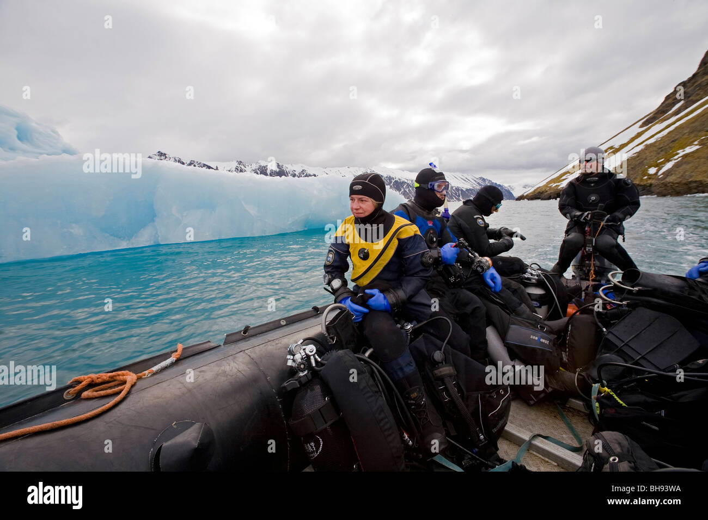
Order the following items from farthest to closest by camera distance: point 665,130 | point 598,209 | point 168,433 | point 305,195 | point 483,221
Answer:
point 665,130 > point 305,195 > point 598,209 > point 483,221 > point 168,433

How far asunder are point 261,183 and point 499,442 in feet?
59.1

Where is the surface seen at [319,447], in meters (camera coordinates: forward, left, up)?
(1.63, 0.20, -1.11)

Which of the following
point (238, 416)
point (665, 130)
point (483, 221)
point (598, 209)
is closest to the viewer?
point (238, 416)

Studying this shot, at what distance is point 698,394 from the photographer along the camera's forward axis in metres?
1.51

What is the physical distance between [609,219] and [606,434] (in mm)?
4211

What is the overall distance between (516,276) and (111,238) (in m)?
17.4

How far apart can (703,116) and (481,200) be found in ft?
227

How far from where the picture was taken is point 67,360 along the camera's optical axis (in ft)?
12.6

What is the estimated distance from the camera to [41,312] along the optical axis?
18.6 ft

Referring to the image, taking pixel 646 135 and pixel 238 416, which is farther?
pixel 646 135

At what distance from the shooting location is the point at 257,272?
8.58m

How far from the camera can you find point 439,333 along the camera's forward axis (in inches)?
95.0

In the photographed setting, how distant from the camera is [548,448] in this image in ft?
6.77

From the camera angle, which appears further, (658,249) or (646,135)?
(646,135)

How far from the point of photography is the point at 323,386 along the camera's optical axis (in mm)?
1692

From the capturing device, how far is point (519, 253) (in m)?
8.38

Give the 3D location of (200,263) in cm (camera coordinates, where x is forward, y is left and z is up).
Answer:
(1009, 562, -13)

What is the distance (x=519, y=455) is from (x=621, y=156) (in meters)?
79.4

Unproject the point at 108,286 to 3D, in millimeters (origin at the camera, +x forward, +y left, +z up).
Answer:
(7512, 6668, -733)

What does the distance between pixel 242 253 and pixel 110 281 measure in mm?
4650

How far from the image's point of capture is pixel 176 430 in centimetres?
135

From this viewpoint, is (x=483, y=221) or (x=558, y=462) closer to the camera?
(x=558, y=462)
